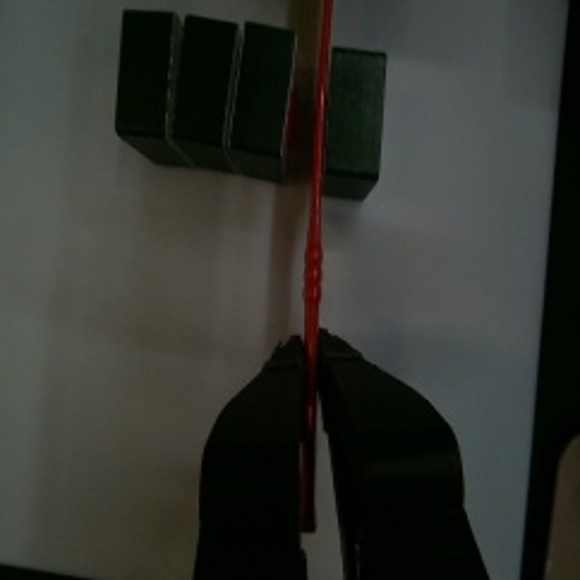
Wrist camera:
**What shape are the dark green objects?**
They are rectangular blocks.

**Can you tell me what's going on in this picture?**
A black two-jawed gripper holds a long, thin red object over a pale surface, with its far end passing between dark green blocks in a dimly lit scene.

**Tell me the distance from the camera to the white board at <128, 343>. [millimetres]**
Roughly 161 millimeters

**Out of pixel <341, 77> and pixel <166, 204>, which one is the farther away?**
Pixel <166, 204>

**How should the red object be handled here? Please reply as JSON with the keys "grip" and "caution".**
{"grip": "Hold it gently but firmly between the two jaws so it doesn't twist or slip", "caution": "It looks thin, so avoid squeezing too hard or knocking it into the nearby blocks"}

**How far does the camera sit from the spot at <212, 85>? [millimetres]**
Roughly 123 millimeters

